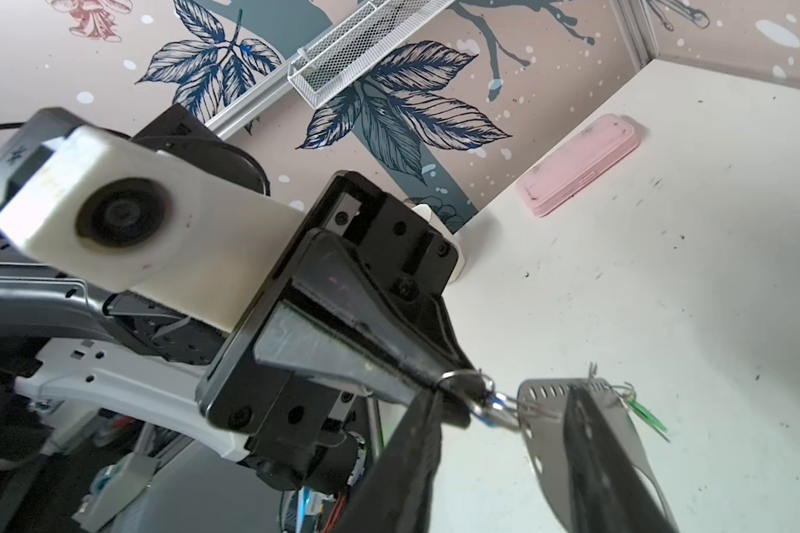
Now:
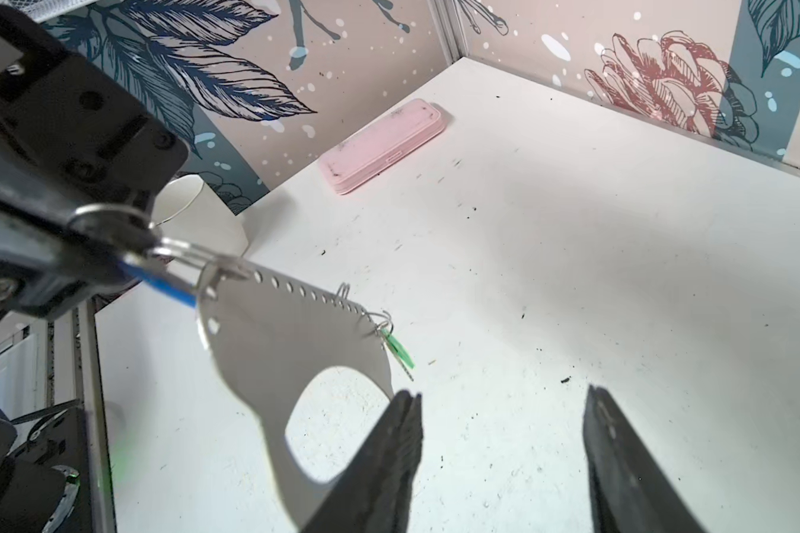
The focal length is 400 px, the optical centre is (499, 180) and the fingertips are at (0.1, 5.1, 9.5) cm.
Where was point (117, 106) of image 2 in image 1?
[412, 227]
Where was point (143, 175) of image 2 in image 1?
[432, 279]
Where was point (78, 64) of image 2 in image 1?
[391, 203]
